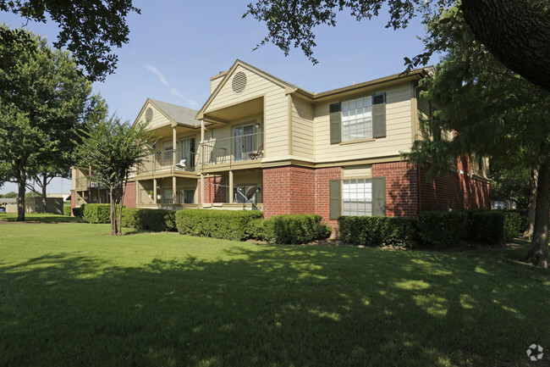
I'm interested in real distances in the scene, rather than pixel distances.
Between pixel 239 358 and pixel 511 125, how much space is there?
6.84 m

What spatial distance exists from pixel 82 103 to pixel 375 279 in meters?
23.3

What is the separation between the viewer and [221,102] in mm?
15953

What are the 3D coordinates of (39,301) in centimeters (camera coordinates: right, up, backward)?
(-330, -165, -457)

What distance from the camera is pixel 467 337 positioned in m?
3.60

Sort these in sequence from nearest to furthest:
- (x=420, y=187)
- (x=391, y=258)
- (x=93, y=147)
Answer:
(x=391, y=258), (x=420, y=187), (x=93, y=147)

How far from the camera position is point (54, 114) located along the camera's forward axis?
2053cm

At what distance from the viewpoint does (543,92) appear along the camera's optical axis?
570cm

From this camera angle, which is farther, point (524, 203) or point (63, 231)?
point (524, 203)

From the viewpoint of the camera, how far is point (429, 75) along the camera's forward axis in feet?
37.9

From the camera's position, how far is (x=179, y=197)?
21.5 m

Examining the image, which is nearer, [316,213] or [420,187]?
[420,187]

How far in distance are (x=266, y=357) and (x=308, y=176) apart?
1107cm

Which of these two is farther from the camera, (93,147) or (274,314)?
(93,147)

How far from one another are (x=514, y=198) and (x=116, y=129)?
31860 mm

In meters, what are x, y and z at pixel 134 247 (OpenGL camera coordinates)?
(-4.39, -1.98, -10.17)

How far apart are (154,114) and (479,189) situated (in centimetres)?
2019

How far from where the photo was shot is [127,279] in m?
5.90

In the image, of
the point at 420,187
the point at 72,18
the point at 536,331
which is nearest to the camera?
the point at 536,331

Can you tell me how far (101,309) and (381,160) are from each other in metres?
10.5

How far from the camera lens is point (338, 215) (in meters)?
13.3

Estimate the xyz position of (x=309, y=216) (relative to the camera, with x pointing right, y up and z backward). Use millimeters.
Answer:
(1315, -1267, -12531)

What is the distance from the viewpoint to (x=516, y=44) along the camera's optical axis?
2.23 metres
